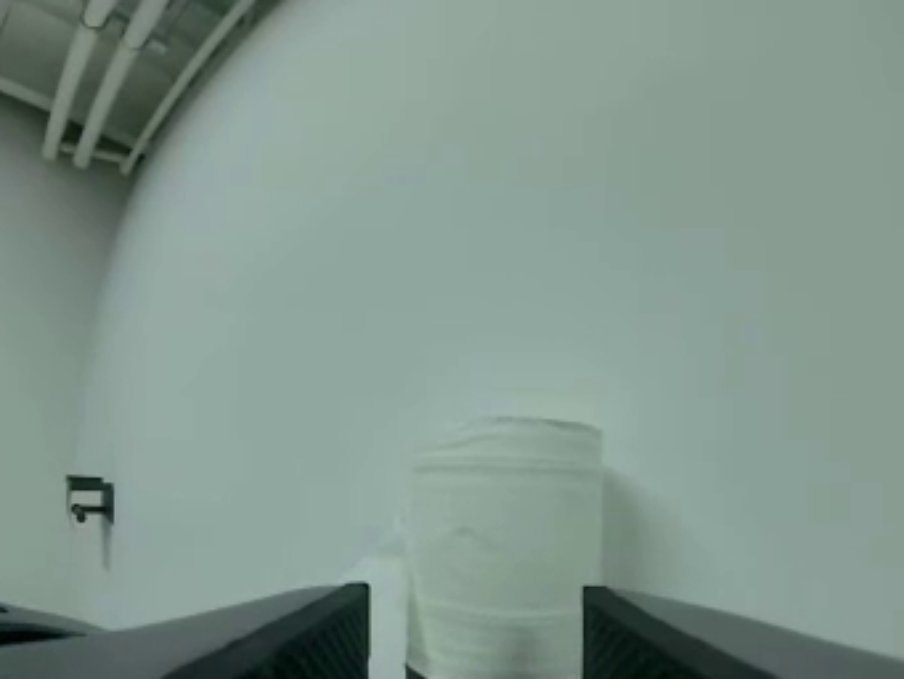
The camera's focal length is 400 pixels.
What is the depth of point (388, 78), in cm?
36.9
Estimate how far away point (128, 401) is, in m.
0.729
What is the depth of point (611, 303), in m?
0.207
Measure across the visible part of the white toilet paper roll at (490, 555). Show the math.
Real size ≈ 7.5 cm
Edges: (409, 555), (600, 555)
Size in pixels = 600 - 409 = 191 px
